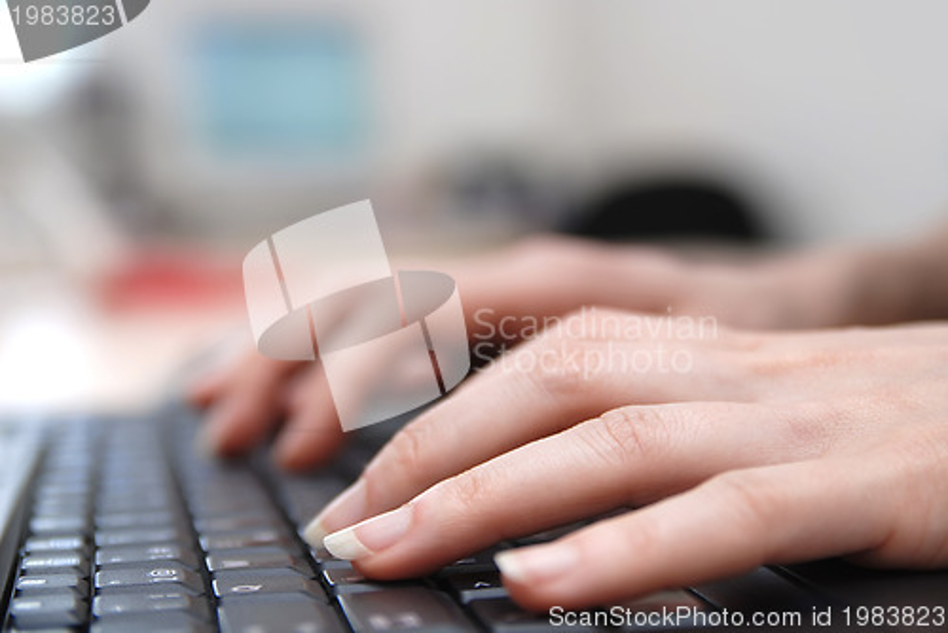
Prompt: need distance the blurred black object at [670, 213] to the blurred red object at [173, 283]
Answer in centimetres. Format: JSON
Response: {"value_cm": 148.4}

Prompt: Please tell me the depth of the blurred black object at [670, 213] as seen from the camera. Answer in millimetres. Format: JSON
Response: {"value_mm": 3435}

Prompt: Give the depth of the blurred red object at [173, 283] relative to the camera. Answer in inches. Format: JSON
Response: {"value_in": 86.3}

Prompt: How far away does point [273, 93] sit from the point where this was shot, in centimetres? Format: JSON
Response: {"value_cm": 433.4}

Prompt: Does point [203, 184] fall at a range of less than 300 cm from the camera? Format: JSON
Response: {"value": false}

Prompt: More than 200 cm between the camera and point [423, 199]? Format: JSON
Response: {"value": true}

